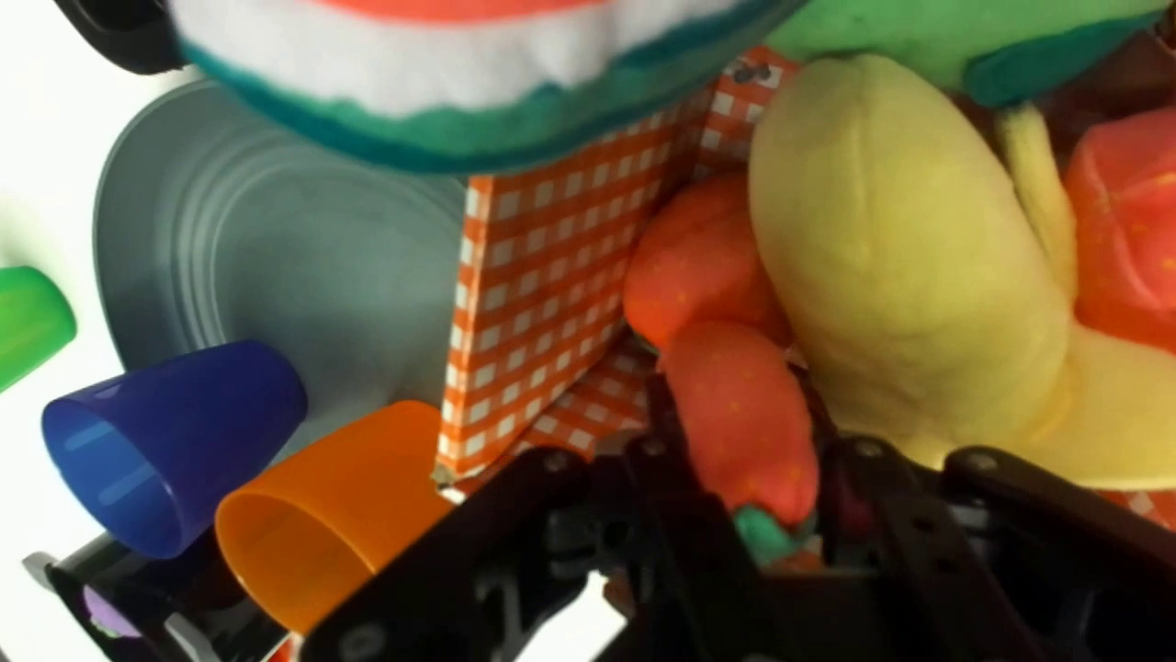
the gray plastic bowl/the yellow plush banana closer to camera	yellow plush banana
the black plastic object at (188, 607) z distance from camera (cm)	33.2
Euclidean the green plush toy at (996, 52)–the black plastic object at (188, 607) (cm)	39.0
